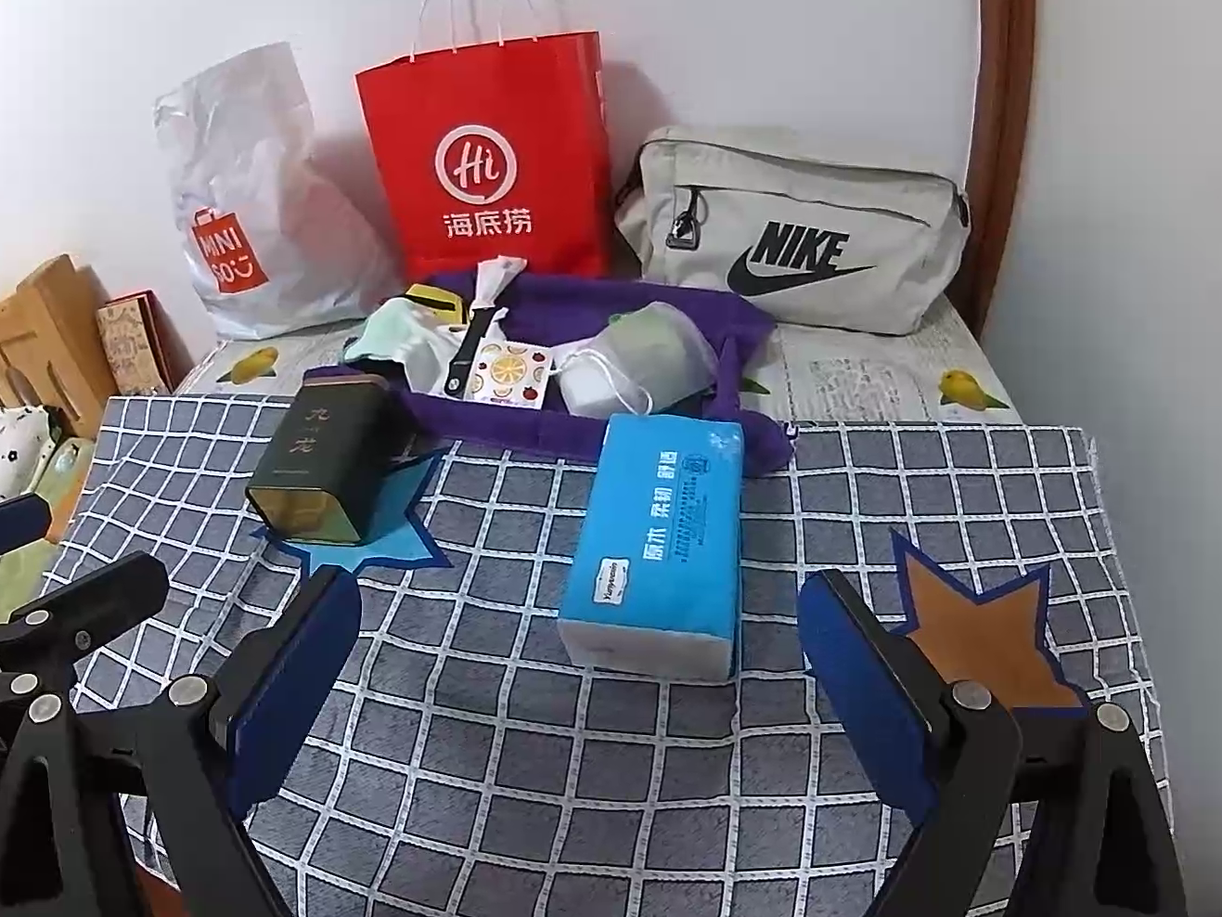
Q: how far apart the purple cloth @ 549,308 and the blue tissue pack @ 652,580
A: Straight line: 36.5 centimetres.
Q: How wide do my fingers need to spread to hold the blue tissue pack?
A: Something like 8.6 centimetres.
